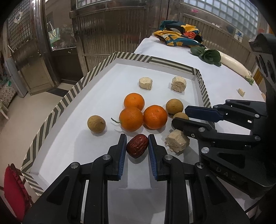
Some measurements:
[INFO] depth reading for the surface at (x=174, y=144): 0.121 m
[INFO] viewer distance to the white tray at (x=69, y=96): 0.147 m
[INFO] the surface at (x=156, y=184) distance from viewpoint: 0.105 m
